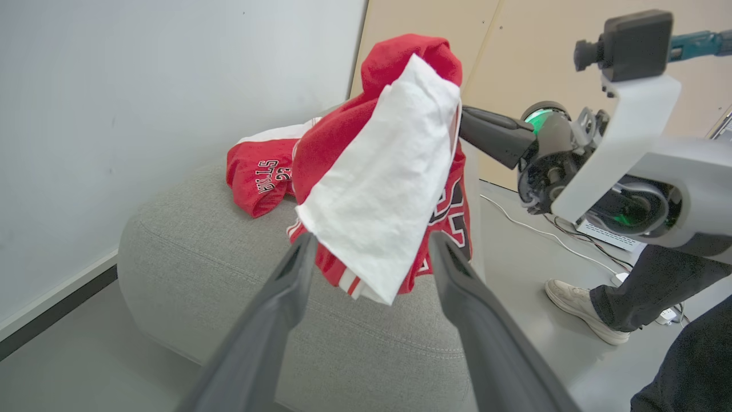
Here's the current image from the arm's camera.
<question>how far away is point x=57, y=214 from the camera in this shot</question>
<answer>Depth: 0.479 m.</answer>
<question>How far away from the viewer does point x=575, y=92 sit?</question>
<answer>1.200 m, roughly.</answer>
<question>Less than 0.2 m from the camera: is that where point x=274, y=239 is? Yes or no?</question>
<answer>No</answer>
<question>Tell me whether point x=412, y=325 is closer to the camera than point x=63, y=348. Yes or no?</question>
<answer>Yes</answer>
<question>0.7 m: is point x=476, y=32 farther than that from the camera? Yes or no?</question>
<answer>Yes</answer>
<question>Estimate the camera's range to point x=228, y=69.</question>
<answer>I'd estimate 0.723 m.</answer>
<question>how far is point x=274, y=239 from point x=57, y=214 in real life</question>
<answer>Approximately 0.449 m.</answer>
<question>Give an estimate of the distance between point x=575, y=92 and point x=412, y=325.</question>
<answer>That's roughly 1.399 m.</answer>
